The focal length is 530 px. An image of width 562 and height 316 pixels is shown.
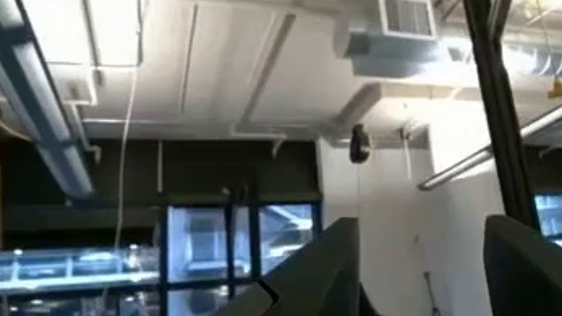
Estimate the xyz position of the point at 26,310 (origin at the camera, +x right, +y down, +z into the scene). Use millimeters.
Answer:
(-1479, 903, 3431)

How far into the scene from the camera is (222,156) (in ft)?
13.289

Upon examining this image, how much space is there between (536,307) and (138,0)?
272.6cm

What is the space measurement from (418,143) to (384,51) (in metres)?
1.910

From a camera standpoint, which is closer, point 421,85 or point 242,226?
point 421,85

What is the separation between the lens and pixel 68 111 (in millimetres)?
2682

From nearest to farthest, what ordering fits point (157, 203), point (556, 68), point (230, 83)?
point (556, 68) → point (230, 83) → point (157, 203)

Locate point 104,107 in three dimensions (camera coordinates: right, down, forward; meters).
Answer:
(-1.086, -0.319, 3.550)

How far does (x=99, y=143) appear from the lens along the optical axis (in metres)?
3.822

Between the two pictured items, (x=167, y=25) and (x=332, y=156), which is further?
(x=332, y=156)

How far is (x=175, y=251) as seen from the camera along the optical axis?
3.725 m

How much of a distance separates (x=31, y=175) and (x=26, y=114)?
4.697 ft

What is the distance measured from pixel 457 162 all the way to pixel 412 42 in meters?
1.552

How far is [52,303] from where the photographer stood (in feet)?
11.381

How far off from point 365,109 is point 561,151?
7.324 feet

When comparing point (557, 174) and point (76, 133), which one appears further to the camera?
point (557, 174)

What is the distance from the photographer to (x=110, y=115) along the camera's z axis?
365.9cm

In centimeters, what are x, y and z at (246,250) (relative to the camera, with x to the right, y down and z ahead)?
(-22.2, 65.2, 382.8)

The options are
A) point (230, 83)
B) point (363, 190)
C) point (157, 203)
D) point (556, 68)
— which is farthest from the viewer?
point (363, 190)

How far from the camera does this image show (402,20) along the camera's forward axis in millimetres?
2680

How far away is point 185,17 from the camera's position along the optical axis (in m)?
2.830

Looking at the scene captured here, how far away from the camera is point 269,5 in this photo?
274.8 cm

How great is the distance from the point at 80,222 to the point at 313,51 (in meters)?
1.841
